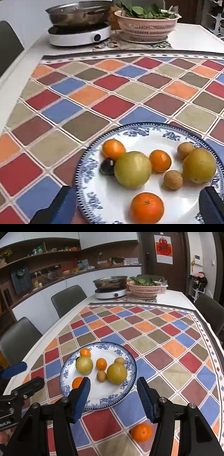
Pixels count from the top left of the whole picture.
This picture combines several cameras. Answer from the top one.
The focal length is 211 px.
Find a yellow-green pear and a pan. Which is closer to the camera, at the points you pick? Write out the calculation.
Yellow-green pear: at (199, 165), depth ≈ 27.0 cm
Pan: at (78, 17), depth ≈ 62.1 cm
Comparison: 27.0 < 62.1
Closer: yellow-green pear
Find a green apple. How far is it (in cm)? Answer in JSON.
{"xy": [132, 169], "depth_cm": 26.2}
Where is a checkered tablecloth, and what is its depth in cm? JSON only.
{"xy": [174, 97], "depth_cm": 46.7}
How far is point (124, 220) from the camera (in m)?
0.246
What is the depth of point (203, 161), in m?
0.272
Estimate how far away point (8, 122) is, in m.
0.386
